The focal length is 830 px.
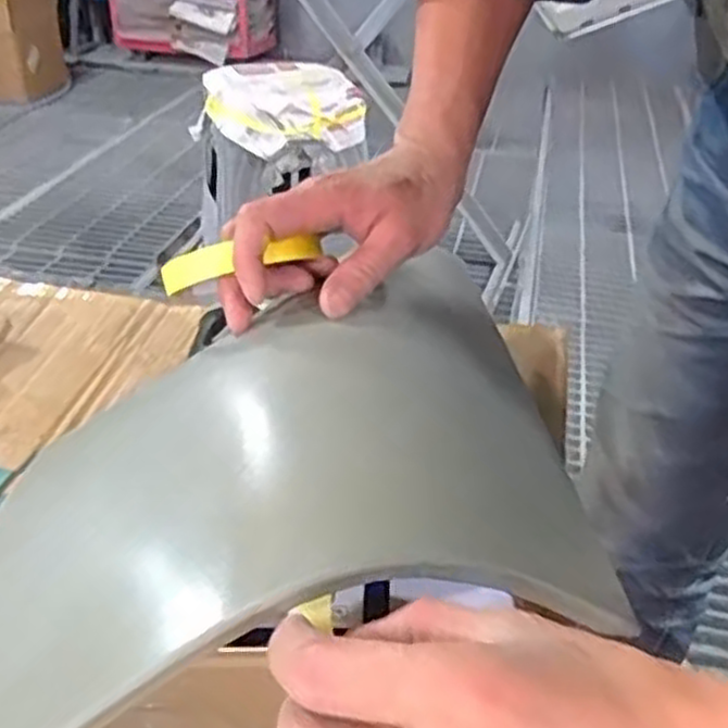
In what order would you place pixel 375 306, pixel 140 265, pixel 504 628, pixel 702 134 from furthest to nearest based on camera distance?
pixel 140 265 → pixel 702 134 → pixel 375 306 → pixel 504 628

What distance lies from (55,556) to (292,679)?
0.575 ft

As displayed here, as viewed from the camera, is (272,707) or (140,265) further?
(140,265)

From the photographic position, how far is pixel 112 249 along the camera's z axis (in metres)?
2.073

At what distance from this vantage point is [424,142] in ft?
1.486

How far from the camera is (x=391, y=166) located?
1.452 ft

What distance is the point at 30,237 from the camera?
2.105m

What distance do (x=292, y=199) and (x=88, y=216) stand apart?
1.974 metres

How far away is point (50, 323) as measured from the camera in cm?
67.1

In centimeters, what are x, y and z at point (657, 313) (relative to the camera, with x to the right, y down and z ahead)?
(22.1, -3.8, 62.6)

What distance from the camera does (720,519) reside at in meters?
0.679

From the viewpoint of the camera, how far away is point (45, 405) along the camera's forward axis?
591 mm

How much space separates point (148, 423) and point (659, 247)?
40.0 centimetres

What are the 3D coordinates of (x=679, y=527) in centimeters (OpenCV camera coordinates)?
(26.0, 13.5, 68.4)

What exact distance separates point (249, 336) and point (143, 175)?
222.8 cm

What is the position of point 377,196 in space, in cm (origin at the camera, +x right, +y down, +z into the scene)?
(0.7, -8.6, 42.6)

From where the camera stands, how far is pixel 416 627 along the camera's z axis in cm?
26.3

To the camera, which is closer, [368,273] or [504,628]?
[504,628]

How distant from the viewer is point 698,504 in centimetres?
66.6

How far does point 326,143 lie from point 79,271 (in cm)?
71.6

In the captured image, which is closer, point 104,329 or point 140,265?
point 104,329

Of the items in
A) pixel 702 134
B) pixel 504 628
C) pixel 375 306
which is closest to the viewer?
pixel 504 628

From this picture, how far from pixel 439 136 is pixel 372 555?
0.228 metres
